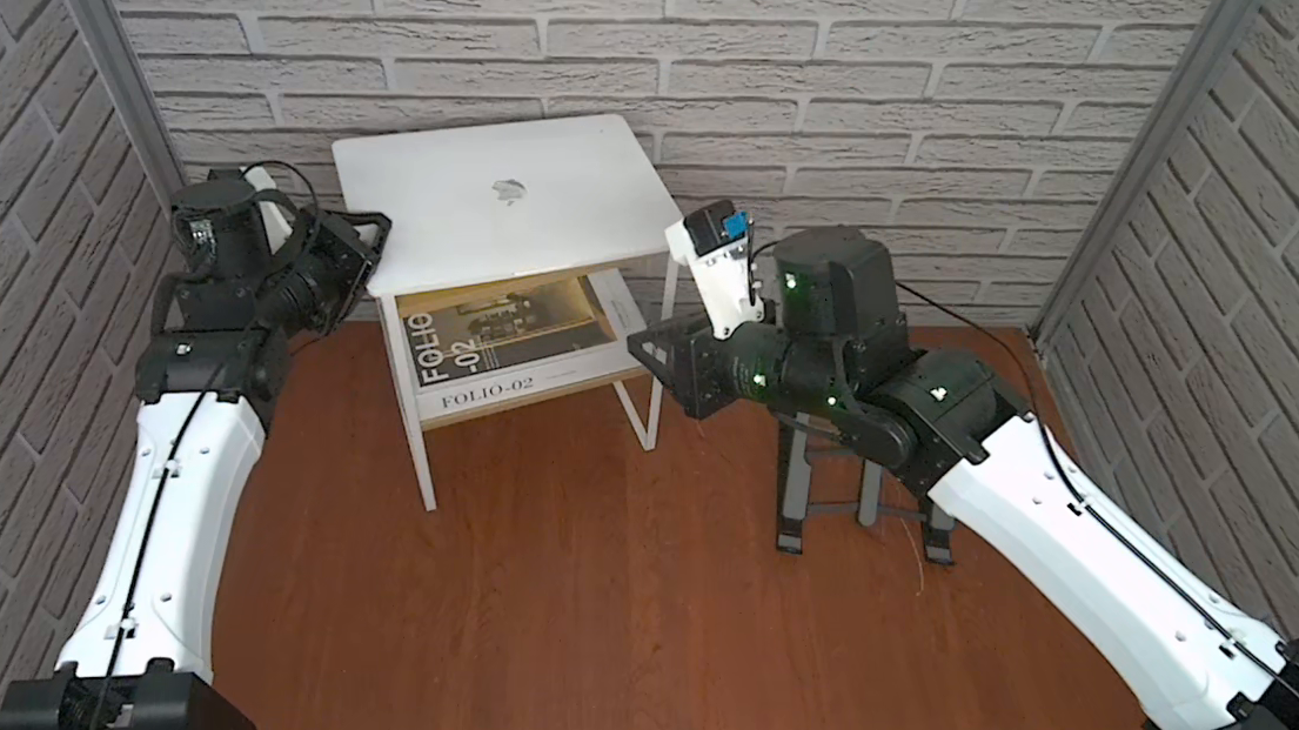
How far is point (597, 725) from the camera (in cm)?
87.4
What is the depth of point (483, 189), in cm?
81.5
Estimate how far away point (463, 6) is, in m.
0.91
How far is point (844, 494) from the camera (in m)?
1.03
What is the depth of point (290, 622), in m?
0.94
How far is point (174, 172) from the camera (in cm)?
104.7
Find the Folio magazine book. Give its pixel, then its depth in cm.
(529, 342), 93.9 cm
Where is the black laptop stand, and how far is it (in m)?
(798, 446), 1.021 m
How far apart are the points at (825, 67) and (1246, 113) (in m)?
0.43
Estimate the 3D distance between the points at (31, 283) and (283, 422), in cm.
36.0
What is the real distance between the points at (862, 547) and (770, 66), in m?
0.56
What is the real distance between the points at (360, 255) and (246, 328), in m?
0.12
